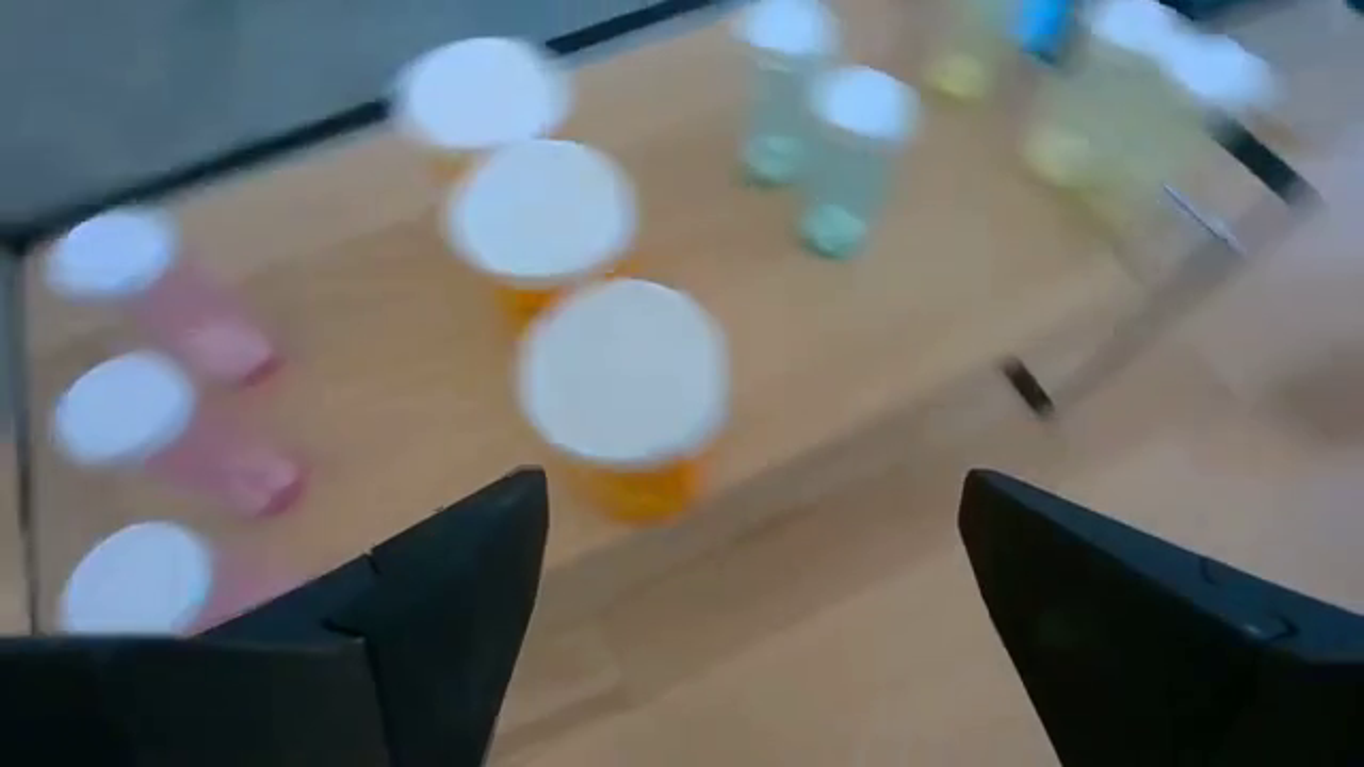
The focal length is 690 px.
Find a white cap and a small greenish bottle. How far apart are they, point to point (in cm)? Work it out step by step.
White cap: at (623, 376), depth ≈ 16.0 cm
Small greenish bottle: at (864, 105), depth ≈ 20.1 cm
Difference in the image plane ≈ 10.4 cm
Depth difference = 20.1 - 16.0 = 4.1 cm
Total distance = √(difference in the image plane² + depth difference²) = √(10.4² + 4.1²) = 11.2 cm
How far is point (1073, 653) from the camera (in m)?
0.077
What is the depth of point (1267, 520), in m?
0.356
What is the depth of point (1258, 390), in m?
0.388
